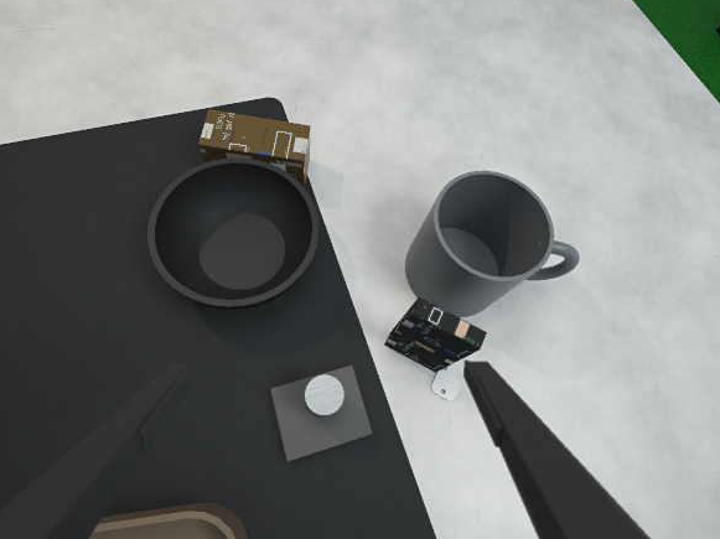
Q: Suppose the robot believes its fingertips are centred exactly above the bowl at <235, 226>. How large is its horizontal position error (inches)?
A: 5.5
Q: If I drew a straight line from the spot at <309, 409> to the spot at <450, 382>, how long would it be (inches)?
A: 4.5
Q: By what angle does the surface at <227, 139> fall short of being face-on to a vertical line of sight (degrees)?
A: 0
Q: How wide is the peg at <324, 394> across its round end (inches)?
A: 1.0
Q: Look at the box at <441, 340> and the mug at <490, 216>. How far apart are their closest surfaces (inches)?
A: 1.3
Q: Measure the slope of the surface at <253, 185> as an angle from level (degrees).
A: 62
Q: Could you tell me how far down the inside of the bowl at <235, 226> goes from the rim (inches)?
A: 1.6
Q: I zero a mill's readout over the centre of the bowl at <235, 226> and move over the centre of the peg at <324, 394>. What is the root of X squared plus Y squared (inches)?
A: 5.4
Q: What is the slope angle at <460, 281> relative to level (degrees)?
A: 90
